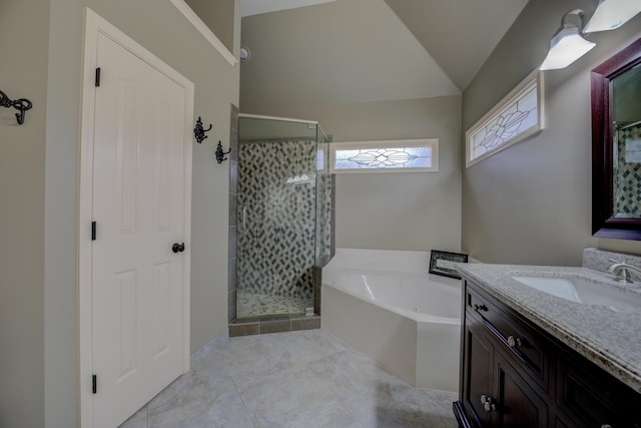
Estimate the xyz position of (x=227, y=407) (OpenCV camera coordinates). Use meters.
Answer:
(-0.53, 1.11, 1.46)

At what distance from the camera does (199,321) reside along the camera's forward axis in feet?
6.10

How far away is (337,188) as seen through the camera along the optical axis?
323cm

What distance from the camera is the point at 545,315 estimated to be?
0.64 metres

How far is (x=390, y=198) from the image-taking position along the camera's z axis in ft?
10.1

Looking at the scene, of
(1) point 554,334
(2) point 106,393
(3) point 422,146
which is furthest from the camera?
(3) point 422,146

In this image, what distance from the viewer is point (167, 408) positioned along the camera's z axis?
1429 mm

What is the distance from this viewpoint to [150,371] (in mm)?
1475

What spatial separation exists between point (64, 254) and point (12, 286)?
7.8 inches

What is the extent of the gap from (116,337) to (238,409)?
2.51ft

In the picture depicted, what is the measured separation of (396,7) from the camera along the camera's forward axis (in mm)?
2316

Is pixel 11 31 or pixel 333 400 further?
pixel 333 400

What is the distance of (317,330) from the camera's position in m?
2.40

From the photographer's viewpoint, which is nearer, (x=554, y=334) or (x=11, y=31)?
(x=554, y=334)

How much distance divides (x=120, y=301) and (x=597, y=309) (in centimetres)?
187

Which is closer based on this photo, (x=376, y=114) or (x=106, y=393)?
(x=106, y=393)

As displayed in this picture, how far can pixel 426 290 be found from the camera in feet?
8.73

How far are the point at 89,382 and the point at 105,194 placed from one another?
861 millimetres

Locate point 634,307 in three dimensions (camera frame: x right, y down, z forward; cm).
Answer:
(102, 30, 82)

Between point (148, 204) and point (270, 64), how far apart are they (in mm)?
2322

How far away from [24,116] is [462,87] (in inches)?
135

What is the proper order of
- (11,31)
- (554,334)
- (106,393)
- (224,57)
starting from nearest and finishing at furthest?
(554,334) < (11,31) < (106,393) < (224,57)

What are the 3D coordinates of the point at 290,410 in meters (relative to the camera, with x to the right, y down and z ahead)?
(-0.17, 1.12, 1.45)
